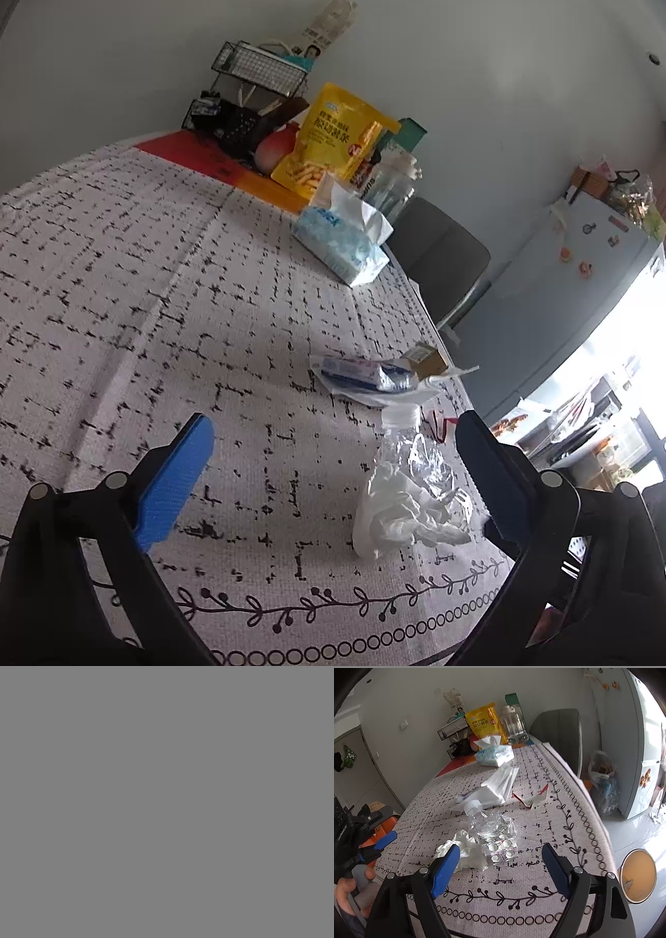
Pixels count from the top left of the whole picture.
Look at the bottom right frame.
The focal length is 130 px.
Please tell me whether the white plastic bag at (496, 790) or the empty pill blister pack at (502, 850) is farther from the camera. the white plastic bag
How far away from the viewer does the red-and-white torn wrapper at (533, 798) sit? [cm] 24.5 centimetres
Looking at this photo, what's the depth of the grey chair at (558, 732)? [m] 0.703 metres
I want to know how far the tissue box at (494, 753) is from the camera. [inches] 16.2 inches
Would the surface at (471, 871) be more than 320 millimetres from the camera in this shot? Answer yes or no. no
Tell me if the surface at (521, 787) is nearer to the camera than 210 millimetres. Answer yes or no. no
